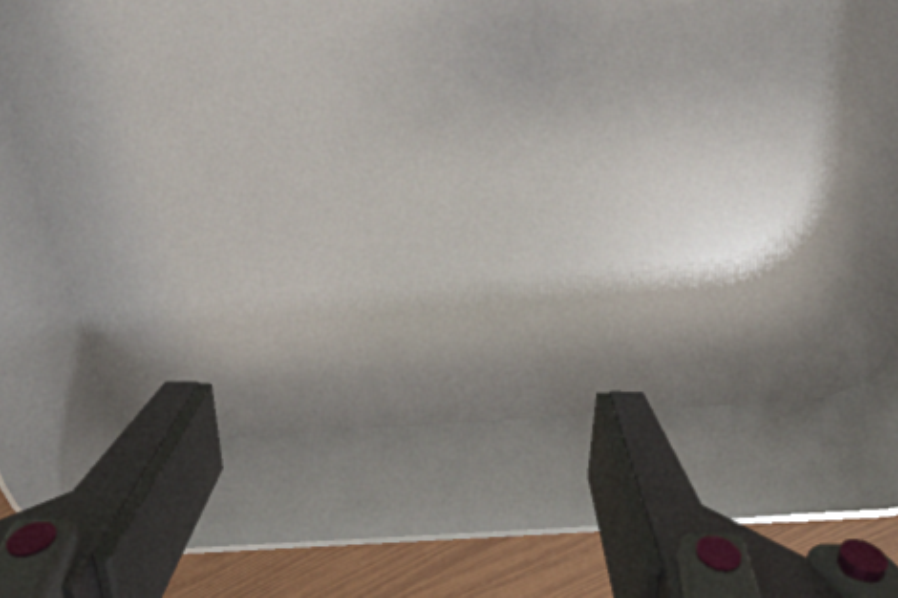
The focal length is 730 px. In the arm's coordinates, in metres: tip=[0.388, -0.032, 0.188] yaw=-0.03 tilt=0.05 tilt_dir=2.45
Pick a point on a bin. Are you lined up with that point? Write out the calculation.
Bin: at (478, 195)
Spot straight below the gripper: (458, 171)
Offset right in the picture ≈ 0.007 m
Offset up in the picture ≈ -0.009 m
Picture right, in the arm's axes = (cos(yaw), sin(yaw)) = (cos(-0.03), sin(-0.03)) = (1.000, -0.030)
Picture up, in the arm's axes = (-sin(yaw), cos(yaw)) = (0.030, 1.000)
Move = offset right · picture right + offset up · picture up = 0.007 · (1.000, -0.030) + (-0.009) · (0.030, 1.000) = (0.007, -0.009) m
Target = tip + move = (0.388, -0.032) + (0.007, -0.009) = (0.395, -0.041) m
Length of the move = √(0.007² + (-0.009)²) = 0.011 m
Lined up (within 0.02 m)? 0.011 < 0.02, so yes
